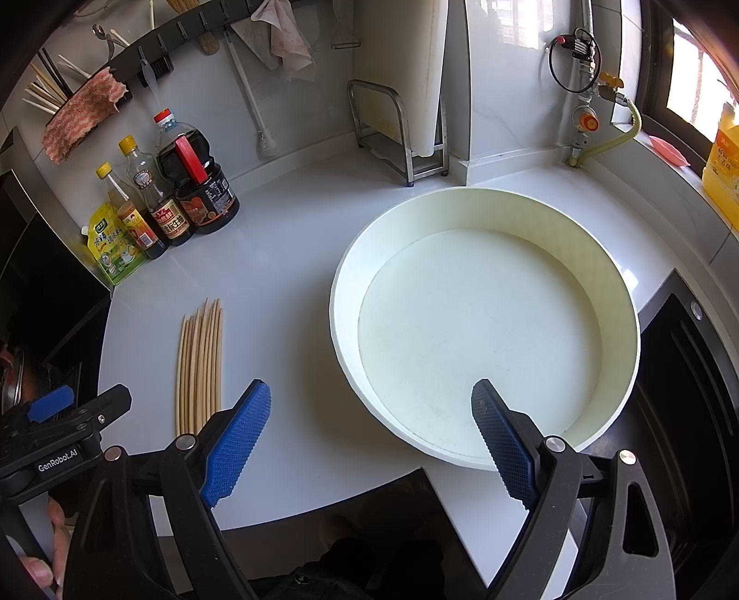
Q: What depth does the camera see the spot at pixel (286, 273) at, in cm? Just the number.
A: 37.3
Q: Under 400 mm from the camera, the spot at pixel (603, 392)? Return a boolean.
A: true
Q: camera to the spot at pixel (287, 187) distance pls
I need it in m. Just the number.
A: 0.503
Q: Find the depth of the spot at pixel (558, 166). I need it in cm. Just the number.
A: 43.7
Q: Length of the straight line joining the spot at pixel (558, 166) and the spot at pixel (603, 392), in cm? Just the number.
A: 49.0
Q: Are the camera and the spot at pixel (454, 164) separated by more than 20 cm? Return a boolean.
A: true
